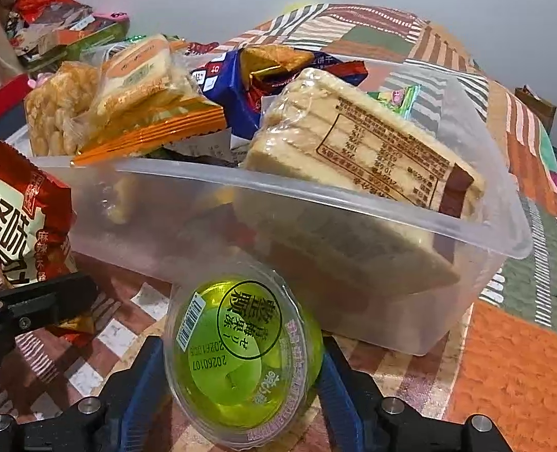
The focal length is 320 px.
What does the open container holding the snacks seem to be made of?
Translucent plastic
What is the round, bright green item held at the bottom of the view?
It looks like a sealed cup of green jelly.
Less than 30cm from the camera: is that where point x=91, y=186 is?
Yes
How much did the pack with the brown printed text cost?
The photo doesn't show a price for it, so I can't tell.
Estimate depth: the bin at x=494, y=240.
6.6cm
